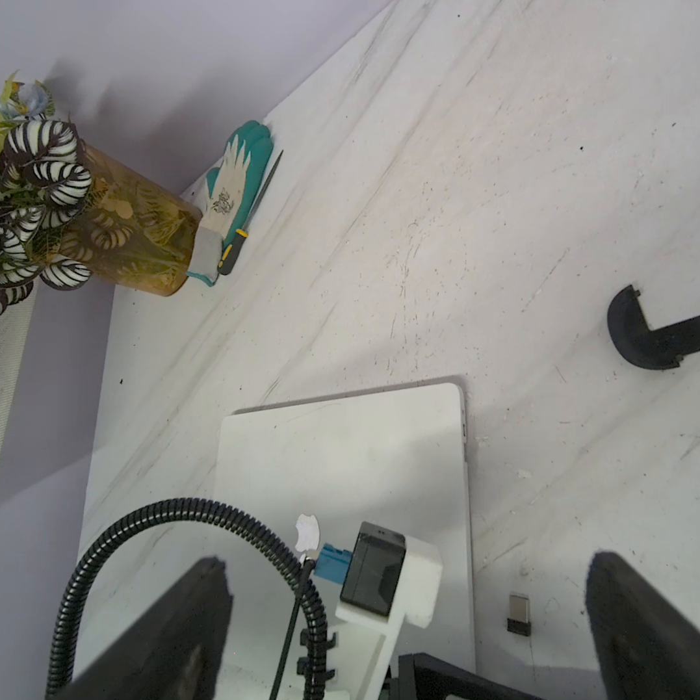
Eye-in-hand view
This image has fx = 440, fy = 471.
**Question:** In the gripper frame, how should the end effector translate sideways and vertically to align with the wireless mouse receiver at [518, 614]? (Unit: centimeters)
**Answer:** Aligning the claw with the wireless mouse receiver at [518, 614] in the tool frame takes 7 cm to the right and 19 cm down.

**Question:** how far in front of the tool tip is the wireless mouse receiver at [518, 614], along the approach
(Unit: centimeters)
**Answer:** 11 cm more.

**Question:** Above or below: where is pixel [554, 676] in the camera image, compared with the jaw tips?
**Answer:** In the camera image, pixel [554, 676] is below the jaw tips.

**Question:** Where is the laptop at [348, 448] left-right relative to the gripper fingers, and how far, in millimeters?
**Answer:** 49 mm to the left.

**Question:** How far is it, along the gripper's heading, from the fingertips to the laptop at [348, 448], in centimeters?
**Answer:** Approximately 23 cm.

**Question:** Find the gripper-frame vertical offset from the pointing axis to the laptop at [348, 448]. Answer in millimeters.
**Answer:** For the arm to point straight at the laptop at [348, 448], its up/down shift in gripper coordinates is 168 mm down.

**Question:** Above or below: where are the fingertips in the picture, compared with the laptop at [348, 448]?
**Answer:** The fingertips appear below the laptop at [348, 448] in the picture.

